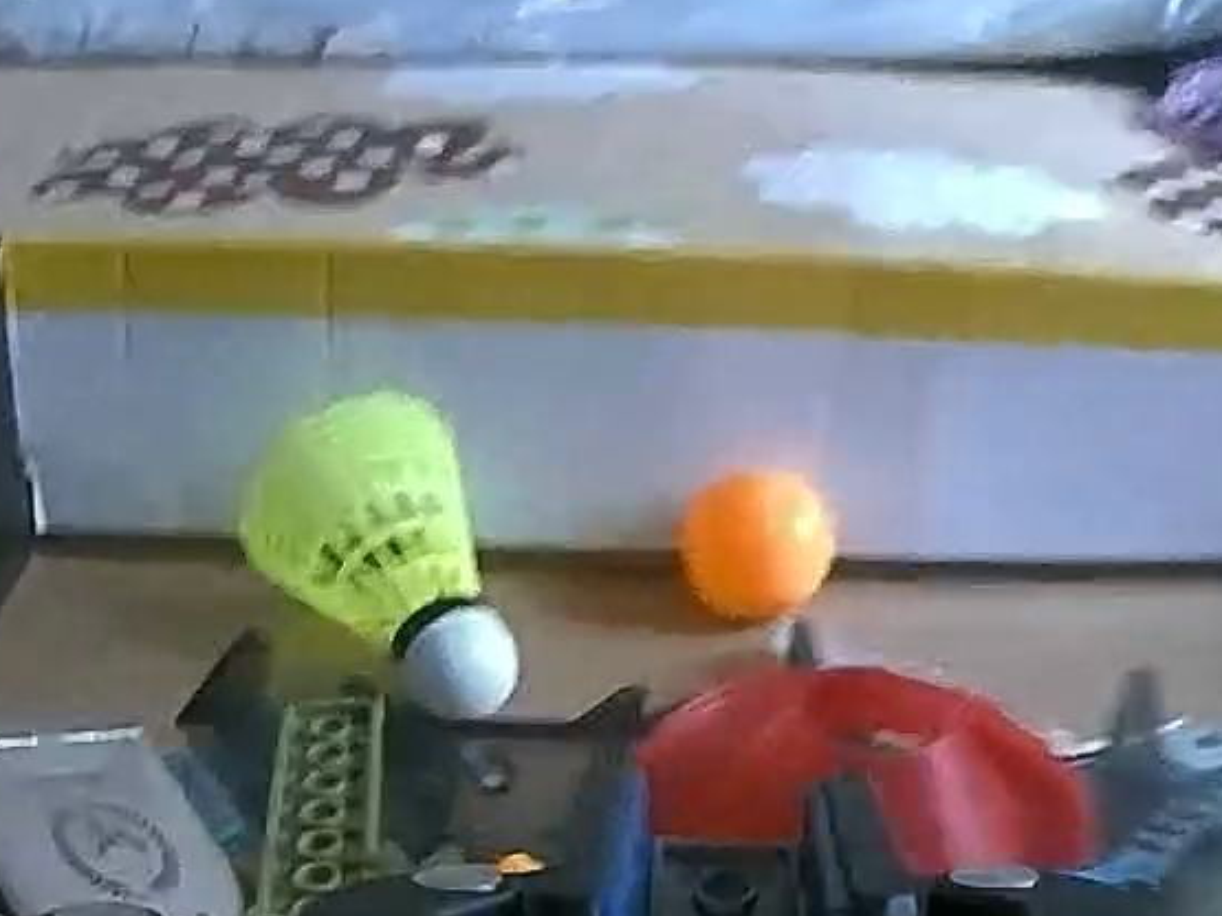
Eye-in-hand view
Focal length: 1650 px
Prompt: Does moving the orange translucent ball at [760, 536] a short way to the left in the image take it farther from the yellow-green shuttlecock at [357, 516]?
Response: No

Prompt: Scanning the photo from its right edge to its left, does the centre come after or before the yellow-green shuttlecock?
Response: Before

